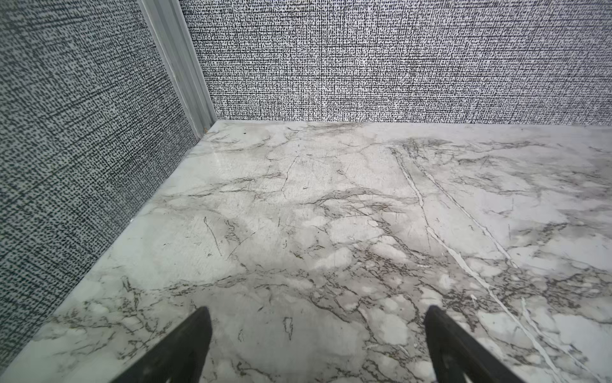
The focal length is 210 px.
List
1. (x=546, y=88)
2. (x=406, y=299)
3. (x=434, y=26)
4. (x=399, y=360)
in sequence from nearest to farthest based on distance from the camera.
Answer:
(x=399, y=360)
(x=406, y=299)
(x=434, y=26)
(x=546, y=88)

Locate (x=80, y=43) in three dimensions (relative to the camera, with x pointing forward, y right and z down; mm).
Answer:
(235, -256, -156)

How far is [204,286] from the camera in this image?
0.621ft

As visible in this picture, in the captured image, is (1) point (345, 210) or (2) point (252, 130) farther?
(2) point (252, 130)

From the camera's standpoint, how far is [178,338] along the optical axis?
7.3cm

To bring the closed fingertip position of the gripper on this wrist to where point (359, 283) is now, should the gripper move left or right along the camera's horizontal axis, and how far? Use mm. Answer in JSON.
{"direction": "right", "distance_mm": 40}

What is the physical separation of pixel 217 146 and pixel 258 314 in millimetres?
267

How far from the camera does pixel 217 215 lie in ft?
0.80

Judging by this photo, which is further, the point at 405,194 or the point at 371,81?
the point at 371,81

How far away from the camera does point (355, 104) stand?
402 millimetres

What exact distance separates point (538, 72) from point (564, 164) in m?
0.16

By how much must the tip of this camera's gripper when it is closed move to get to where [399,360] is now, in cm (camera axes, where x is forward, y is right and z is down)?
(5.6, 6.1, 5.9)

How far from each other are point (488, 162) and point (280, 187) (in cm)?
29.2

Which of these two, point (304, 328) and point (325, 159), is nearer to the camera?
point (304, 328)

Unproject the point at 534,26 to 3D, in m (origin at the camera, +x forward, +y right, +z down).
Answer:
(0.320, 0.332, -0.237)

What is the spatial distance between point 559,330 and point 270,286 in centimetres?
22.7

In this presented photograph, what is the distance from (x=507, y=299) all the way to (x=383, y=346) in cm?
11.4

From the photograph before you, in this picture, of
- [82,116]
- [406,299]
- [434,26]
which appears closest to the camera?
[406,299]

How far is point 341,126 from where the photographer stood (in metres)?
0.39

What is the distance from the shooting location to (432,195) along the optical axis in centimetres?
25.7

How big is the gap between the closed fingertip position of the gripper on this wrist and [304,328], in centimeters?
8.5

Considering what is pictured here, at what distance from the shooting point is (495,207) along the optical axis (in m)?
0.24

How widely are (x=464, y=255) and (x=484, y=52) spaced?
32.8 cm

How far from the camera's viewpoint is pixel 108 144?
26.4 centimetres

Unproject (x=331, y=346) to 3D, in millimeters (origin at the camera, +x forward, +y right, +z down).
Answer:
(158, 14, 104)

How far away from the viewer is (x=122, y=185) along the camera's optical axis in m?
0.28

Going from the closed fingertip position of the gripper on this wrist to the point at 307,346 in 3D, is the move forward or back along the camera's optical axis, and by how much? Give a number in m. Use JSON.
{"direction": "forward", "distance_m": 0.063}
